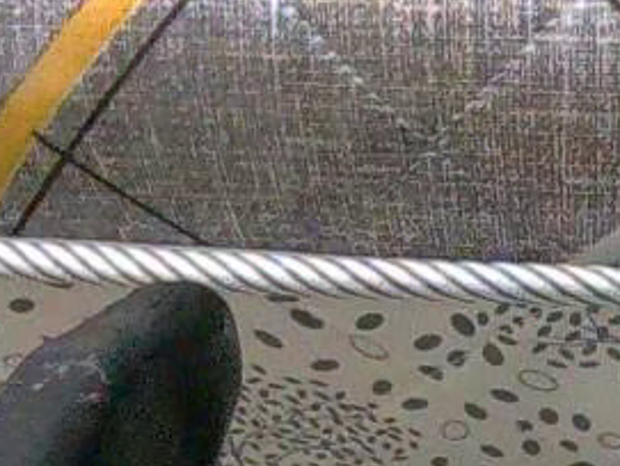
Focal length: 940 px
Prompt: Let me know the depth of pixel (410, 163). Answer in millimetres. Use a full sentence.
Response: The depth of pixel (410, 163) is 175 mm.

Prompt: How far is pixel (444, 131) from where the picture was taken (millimetres)? Use a full sentence.
Response: Seen from the camera, pixel (444, 131) lies at a depth of 169 mm.

Prompt: Out of pixel (390, 65) and pixel (46, 103), which one is the farther away? Use a full sentence.
Response: As for pixel (390, 65) and pixel (46, 103), the farther away is pixel (46, 103).

Prompt: Straight-line distance, pixel (390, 65) to pixel (442, 149) (millimetres)? Use a full sentence.
Response: The 3D distance between pixel (390, 65) and pixel (442, 149) comes to 18 mm.

Prompt: Please tell me the depth of pixel (442, 149) as seen from the camera. Answer in millimetres. Use a full sentence.
Response: From where the picture was taken, pixel (442, 149) is about 171 mm away.

